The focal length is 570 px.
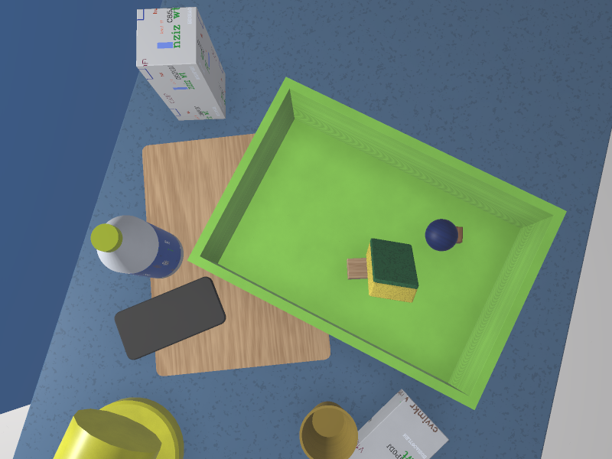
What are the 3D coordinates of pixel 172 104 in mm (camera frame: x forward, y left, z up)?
(769, 182, 170)

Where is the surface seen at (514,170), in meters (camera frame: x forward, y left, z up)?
(0.810, -0.298, 0.084)

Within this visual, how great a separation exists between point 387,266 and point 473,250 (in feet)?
0.513

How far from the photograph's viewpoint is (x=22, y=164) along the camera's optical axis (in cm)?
101.4

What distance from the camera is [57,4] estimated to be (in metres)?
0.991

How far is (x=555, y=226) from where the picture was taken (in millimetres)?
676

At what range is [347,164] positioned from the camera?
81.4 cm

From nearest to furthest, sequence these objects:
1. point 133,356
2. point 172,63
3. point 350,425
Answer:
1. point 172,63
2. point 350,425
3. point 133,356

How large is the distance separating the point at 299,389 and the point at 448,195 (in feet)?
1.123

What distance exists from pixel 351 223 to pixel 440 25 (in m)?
0.328

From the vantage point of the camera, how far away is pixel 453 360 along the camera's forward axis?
773mm

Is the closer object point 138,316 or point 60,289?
point 138,316

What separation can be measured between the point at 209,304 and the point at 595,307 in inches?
45.04

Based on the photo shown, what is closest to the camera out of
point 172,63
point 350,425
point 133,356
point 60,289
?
point 172,63

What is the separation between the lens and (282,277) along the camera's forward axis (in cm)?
79.5

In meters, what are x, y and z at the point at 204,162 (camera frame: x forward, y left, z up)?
(0.825, 0.148, 0.098)

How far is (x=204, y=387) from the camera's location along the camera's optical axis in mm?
783

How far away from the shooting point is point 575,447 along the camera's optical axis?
1.445 m

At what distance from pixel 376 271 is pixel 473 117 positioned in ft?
0.964

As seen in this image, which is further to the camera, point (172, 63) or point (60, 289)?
point (60, 289)

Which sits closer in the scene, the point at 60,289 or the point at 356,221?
the point at 356,221

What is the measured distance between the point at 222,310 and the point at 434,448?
0.328m

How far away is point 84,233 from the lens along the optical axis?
1329 millimetres
